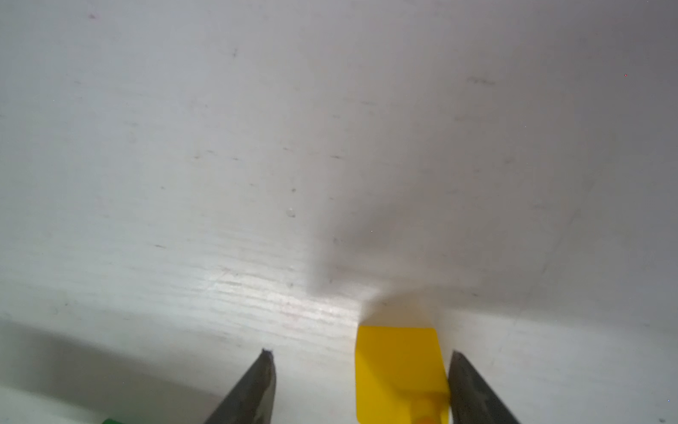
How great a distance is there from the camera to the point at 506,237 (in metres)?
0.104

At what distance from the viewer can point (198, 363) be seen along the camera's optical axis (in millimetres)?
136

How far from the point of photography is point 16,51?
0.106 metres

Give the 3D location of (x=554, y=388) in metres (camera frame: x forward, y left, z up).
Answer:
(0.118, -0.092, -0.070)

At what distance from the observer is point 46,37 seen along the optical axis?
0.104m

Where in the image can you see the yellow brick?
(398, 377)

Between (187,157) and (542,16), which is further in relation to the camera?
(187,157)

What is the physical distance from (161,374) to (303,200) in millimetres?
105

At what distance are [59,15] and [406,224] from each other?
0.136 meters

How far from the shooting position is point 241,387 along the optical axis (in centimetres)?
8.0

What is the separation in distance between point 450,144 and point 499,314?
0.067m

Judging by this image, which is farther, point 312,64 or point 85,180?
point 85,180

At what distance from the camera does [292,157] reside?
10.4 centimetres

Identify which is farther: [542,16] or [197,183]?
[197,183]

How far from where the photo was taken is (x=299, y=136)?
0.334 feet

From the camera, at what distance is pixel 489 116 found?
0.093m

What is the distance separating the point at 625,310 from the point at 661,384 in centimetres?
3.7

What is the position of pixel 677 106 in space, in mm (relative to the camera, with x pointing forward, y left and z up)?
(85, -109, 31)
